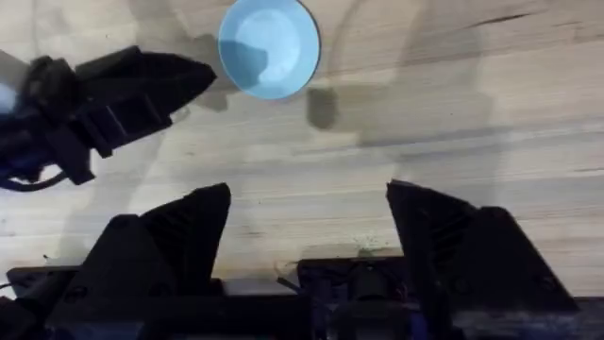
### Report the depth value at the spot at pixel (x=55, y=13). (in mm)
416 mm, roughly.

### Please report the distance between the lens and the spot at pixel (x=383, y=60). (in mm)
Close to 377 mm.

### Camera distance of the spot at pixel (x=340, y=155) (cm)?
Roughly 42.2 cm from the viewpoint.

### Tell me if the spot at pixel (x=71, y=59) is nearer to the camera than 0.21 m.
No.

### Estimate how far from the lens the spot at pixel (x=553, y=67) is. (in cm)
Roughly 35.3 cm.

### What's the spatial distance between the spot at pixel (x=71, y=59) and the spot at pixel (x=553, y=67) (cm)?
It's about 55.6 cm.

